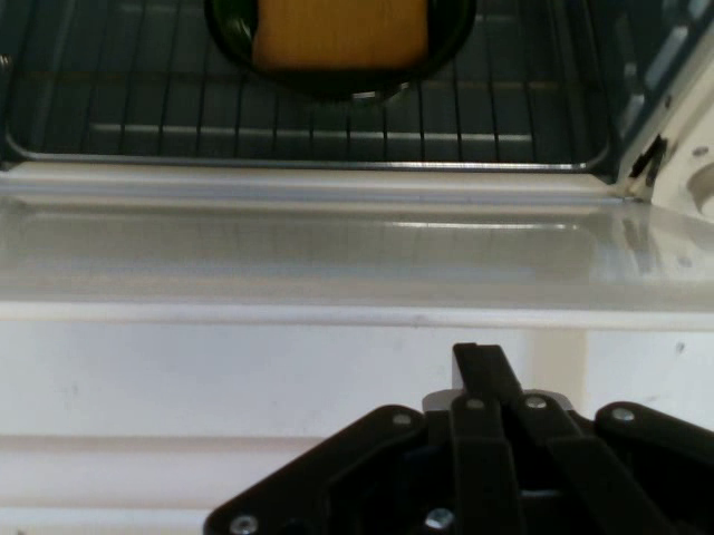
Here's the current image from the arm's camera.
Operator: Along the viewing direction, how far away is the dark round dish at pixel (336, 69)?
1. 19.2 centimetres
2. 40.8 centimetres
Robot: 2
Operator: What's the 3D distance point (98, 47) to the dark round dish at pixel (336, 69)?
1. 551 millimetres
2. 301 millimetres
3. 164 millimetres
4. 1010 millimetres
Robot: 3
